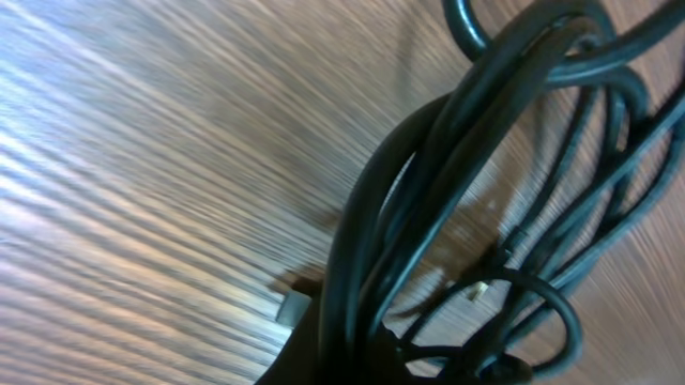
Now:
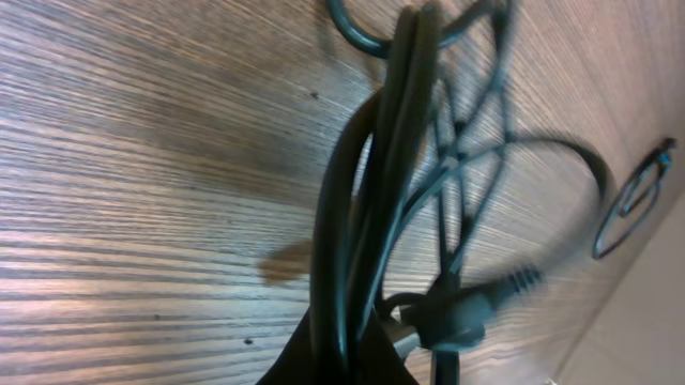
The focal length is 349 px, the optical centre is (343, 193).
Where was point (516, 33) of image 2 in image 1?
[666, 199]
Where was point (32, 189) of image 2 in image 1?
[274, 223]
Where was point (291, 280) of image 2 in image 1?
hidden
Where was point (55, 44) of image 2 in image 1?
[343, 132]
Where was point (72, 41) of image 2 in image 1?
[353, 132]
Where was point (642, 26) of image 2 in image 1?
out of view
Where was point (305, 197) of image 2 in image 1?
[440, 288]
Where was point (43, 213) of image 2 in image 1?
[270, 241]
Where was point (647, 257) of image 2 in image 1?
out of view
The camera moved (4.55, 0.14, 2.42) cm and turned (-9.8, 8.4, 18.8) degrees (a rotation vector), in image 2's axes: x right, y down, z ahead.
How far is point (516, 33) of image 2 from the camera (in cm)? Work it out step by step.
In image 1: (666, 199)
Lens distortion: small
With the camera's turn undone = (666, 199) rotated by (9.8, -8.4, -18.8) degrees = (569, 53)
Parallax in x = 569 - 516 = 53 px
Pixels from centre = 569 - 343 = 226 px
Depth = (focal length * move right - pixels from centre * move ahead) / parallax = (349 * 4.55 - 226 * 2.42) / 53 = (1587.95 - 546.92) / 53 = 1041.03 / 53 = 19.6 cm
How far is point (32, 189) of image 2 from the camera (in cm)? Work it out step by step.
In image 1: (274, 223)
Lens distortion: small
With the camera's turn undone = (274, 223) rotated by (9.8, -8.4, -18.8) degrees = (224, 194)
Parallax in x = 224 - 32 = 192 px
Pixels from centre = 224 - 343 = -119 px
Depth = (focal length * move right - pixels from centre * move ahead) / parallax = (349 * 4.55 - (-119) * 2.42) / 192 = (1587.95 - (-287.98)) / 192 = 1875.93 / 192 = 9.8 cm
